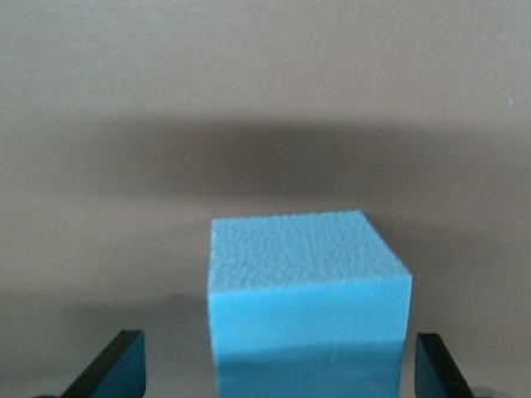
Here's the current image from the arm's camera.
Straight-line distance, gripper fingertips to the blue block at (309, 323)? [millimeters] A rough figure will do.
Approximately 45 millimeters.

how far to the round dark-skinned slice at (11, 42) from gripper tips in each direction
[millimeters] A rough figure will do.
Not in the image.

